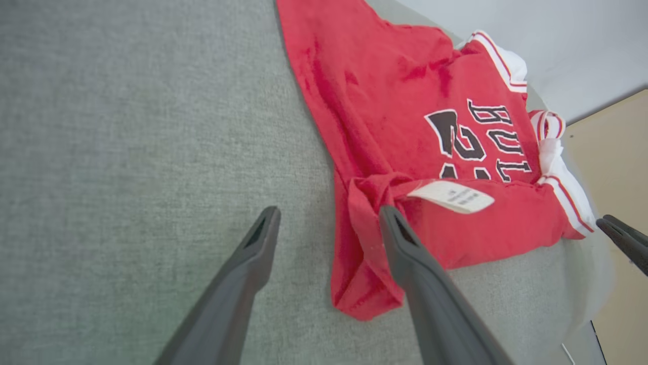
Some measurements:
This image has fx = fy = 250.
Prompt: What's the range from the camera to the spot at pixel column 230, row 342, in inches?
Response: 2.3 in

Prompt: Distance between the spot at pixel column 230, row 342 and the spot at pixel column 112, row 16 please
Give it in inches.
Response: 6.4 in

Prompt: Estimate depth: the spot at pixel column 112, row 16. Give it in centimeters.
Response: 12.3 cm

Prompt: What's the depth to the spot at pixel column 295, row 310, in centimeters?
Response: 11.4 cm

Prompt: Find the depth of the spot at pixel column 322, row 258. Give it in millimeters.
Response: 128 mm

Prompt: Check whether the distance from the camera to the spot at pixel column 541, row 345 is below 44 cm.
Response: yes

